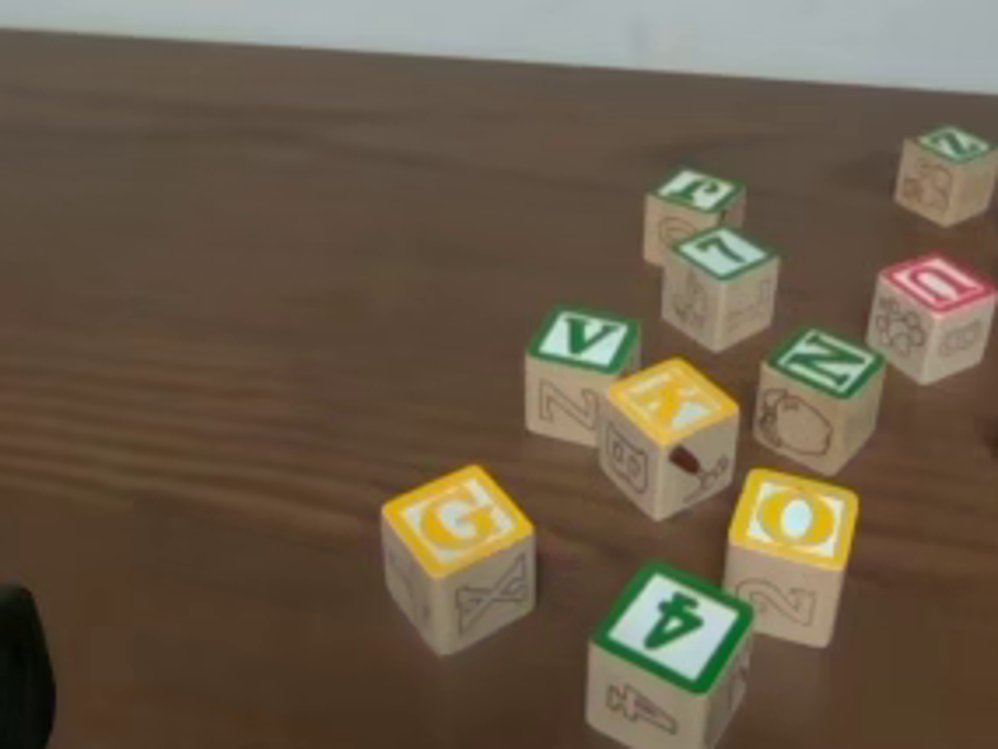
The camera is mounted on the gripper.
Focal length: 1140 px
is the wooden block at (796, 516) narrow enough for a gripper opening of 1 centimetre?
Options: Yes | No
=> No
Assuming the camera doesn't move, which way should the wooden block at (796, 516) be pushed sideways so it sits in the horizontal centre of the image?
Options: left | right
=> left
